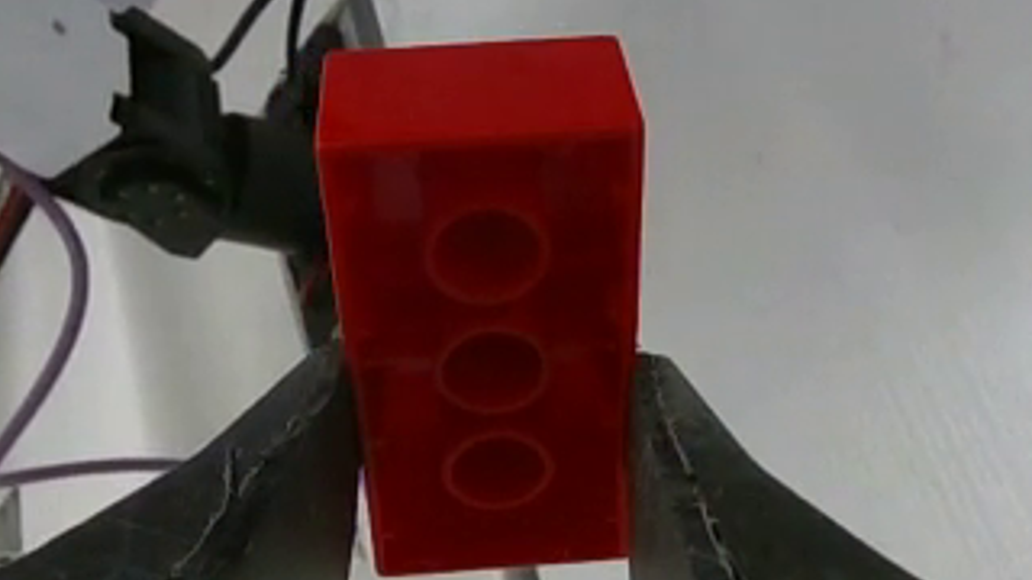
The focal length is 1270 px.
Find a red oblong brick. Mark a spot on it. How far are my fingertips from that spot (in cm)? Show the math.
Where the fingertips would meet: at (492, 380), depth: about 14.9 cm
Red oblong brick: at (478, 301), depth: about 13.1 cm
Forward = object depth - fingertip depth = 13.1 - 14.9 = -1.8 cm
Right of the fingertips: about -0.1 cm
Down from the fingertips: about -1.0 cm
Straight-line distance = sqrt(forward^2 + right^2 + down^2) = sqrt((-1.8)^2 + (-0.1)^2 + (-1.0)^2) = 2.1 cm
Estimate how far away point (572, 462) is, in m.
0.15
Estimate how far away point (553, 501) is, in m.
0.15
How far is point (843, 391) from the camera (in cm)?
38.9
